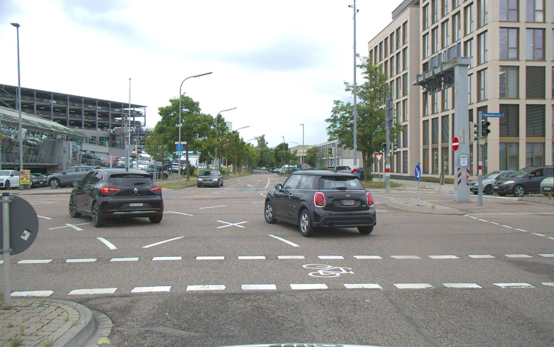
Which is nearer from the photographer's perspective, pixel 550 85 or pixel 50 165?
pixel 550 85

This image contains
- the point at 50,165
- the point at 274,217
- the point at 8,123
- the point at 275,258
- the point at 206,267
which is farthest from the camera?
the point at 50,165

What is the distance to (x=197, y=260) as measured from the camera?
7753 millimetres

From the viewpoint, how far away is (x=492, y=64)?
44.7 meters

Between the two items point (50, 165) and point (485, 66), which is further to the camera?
point (50, 165)

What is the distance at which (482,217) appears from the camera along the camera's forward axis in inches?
562

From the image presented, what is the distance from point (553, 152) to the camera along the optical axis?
46.1 meters

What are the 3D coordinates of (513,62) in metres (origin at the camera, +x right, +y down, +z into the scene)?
(22.34, -9.89, 44.89)

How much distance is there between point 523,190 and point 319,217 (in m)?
19.7

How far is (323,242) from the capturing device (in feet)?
31.5

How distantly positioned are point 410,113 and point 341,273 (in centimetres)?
6146

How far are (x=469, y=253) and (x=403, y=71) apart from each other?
62180 millimetres

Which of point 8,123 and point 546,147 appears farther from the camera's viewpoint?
point 8,123

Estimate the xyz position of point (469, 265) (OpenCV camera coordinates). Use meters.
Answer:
(3.09, 1.48, 7.64)

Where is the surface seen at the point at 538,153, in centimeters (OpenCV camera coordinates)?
(2508, -154, 4542)

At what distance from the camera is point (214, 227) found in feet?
38.6

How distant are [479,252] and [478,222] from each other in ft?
15.5

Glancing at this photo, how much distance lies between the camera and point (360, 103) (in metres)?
46.3

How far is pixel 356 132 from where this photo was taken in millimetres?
43373

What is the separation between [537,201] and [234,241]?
50.5 ft

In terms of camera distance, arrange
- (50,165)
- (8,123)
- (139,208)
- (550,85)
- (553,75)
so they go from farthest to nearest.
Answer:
(50,165) → (8,123) → (553,75) → (550,85) → (139,208)

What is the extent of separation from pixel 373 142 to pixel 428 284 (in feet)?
125

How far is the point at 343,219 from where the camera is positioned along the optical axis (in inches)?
391
